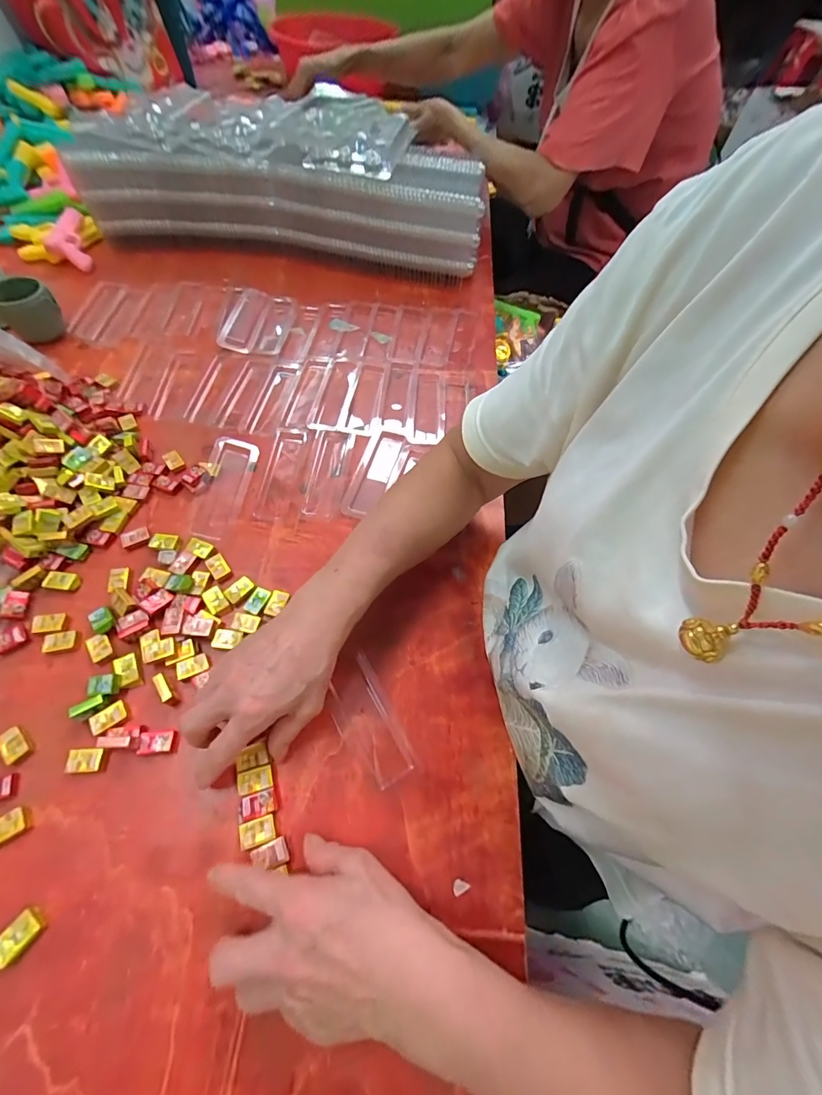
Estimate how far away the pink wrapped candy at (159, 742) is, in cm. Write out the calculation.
Edges: (137, 743), (176, 742)
Real size ≈ 3.1 cm
Size in pixels = sqrt((176 - 137)^2 + (743 - 742)^2) = 39 px
Focal length ≈ 420 px
Depth = focal length * real size / size in pixels = 420 * 3.1 / 39 = 33.4 cm
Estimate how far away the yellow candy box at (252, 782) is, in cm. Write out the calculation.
Edges: (236, 787), (273, 775)
Real size ≈ 3.0 cm
Size in pixels = sqrt((273 - 236)^2 + (787 - 775)^2) = 39 px
Depth = focal length * real size / size in pixels = 420 * 3.0 / 39 = 32.3 cm
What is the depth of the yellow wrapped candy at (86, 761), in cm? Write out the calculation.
Edges: (66, 761), (103, 761)
Real size ≈ 2.9 cm
Size in pixels = 103 - 66 = 37 px
Depth = focal length * real size / size in pixels = 420 * 2.9 / 37 = 32.9 cm
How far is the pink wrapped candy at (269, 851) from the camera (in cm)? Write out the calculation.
Edges: (251, 864), (287, 846)
Real size ≈ 2.9 cm
Size in pixels = sqrt((287 - 251)^2 + (864 - 846)^2) = 40 px
Depth = focal length * real size / size in pixels = 420 * 2.9 / 40 = 30.4 cm
